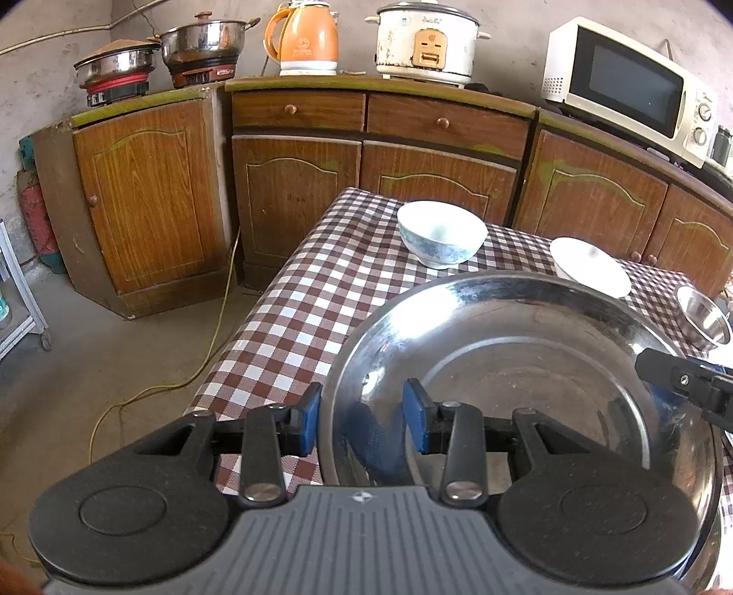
A string stretched from the spot at pixel (487, 347) to the spot at pixel (155, 460) would measure 17.7 cm.
Seen from the camera, the spot at pixel (211, 110) lies at a depth of 71.1 cm.
The spot at pixel (496, 177) lies at roughly 69.8 cm from the camera.
Comparing the spot at pixel (529, 420) with the spot at pixel (487, 347), the nearer to the camera is the spot at pixel (529, 420).
